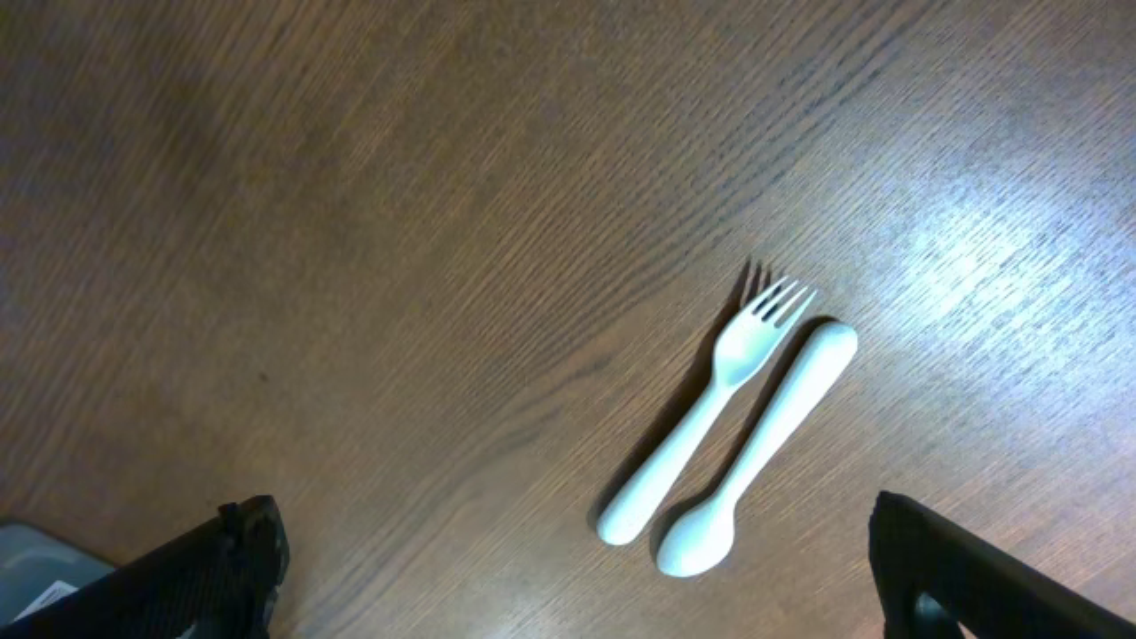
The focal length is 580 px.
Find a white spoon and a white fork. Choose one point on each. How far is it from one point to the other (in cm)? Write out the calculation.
White spoon: pixel (700, 535), depth ≈ 29.1 cm
White fork: pixel (751, 336), depth ≈ 25.4 cm
Difference across the image ≈ 10.3 cm
Depth difference = 29.1 − 25.4 = 3.7 cm
Distance = √(difference across the image² + depth difference²) = √(10.3² + 3.7²) = 10.9 cm
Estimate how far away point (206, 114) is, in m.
0.23
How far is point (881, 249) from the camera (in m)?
0.25
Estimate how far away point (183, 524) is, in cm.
29.9
